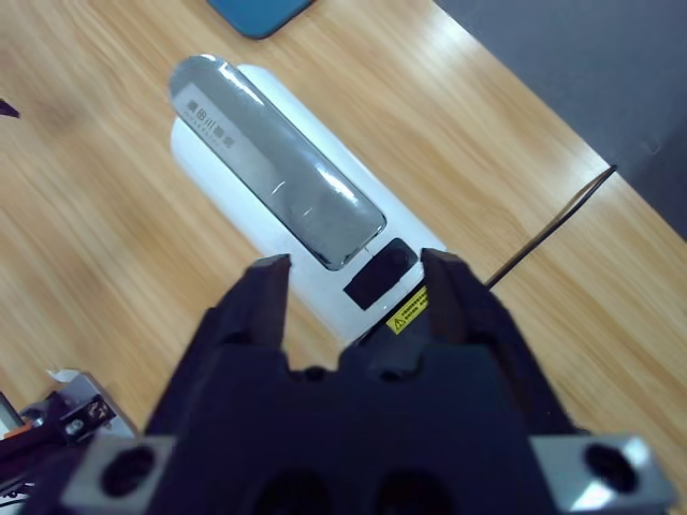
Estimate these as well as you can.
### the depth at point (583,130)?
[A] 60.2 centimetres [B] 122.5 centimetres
[B] 122.5 centimetres

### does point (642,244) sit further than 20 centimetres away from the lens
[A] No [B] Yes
[B] Yes

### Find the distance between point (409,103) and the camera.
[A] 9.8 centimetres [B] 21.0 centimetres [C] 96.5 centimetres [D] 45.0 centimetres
[D] 45.0 centimetres

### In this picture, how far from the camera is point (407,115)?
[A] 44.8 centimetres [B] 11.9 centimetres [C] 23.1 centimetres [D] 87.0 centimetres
[A] 44.8 centimetres

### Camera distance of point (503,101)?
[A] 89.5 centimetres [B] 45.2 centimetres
[B] 45.2 centimetres

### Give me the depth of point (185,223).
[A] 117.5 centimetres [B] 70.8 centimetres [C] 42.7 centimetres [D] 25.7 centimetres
[C] 42.7 centimetres

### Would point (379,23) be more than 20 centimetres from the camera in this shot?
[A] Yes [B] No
[A] Yes

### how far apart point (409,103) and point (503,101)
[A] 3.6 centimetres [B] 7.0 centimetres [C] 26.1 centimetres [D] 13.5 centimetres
[D] 13.5 centimetres

